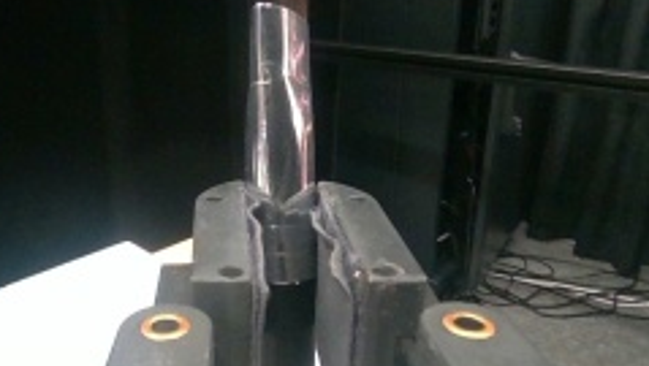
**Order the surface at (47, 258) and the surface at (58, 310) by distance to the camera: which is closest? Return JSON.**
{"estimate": "surface at (58, 310)"}

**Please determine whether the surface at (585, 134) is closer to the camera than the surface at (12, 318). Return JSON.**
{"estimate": false}

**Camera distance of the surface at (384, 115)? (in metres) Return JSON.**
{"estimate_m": 1.55}

